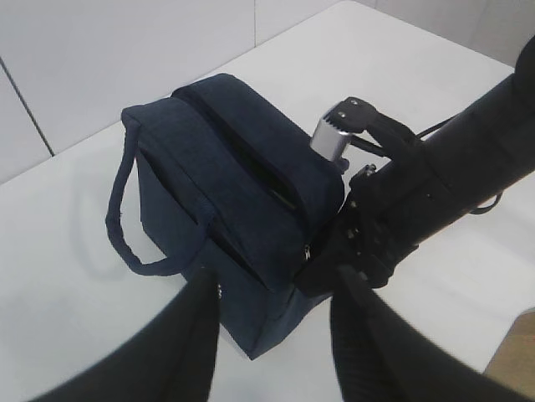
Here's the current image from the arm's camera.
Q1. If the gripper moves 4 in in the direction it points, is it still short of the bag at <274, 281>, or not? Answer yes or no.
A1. Yes

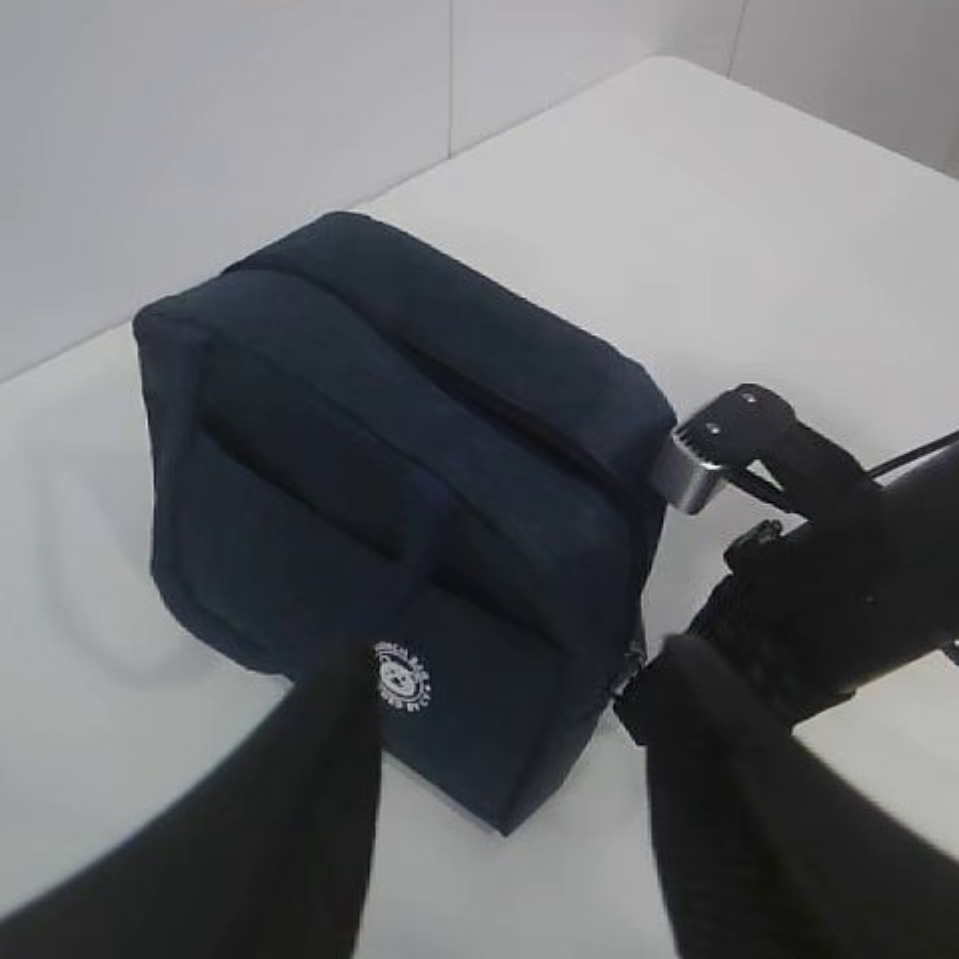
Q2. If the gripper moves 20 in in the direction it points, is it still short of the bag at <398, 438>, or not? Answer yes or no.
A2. No

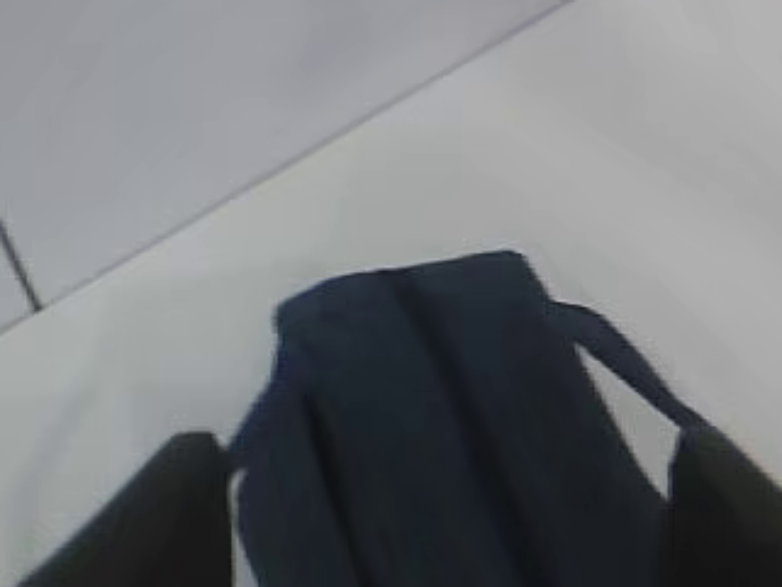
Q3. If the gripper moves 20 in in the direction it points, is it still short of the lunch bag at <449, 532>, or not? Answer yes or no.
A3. No

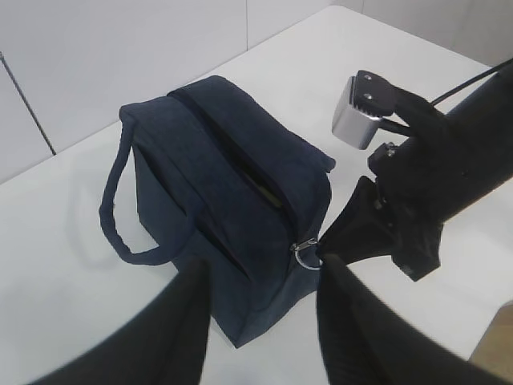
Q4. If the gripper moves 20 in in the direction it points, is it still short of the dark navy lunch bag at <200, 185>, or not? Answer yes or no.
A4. No

